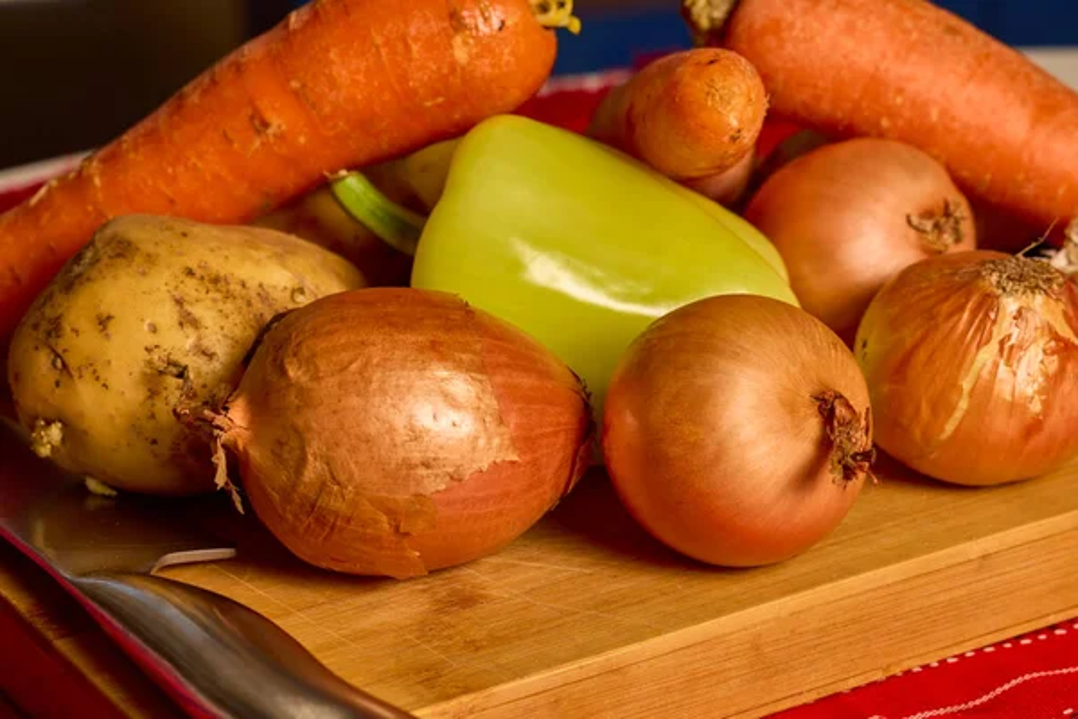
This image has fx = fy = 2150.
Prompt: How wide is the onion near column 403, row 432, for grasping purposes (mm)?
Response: approx. 64 mm

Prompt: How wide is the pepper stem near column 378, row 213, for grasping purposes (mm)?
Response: approx. 10 mm

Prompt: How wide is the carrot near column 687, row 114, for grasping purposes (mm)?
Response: approx. 35 mm

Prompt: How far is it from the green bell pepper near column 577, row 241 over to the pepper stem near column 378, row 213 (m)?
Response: approx. 0.07 m

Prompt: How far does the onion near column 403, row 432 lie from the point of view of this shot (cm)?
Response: approx. 47 cm

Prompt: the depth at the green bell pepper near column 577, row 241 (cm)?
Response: approx. 55 cm

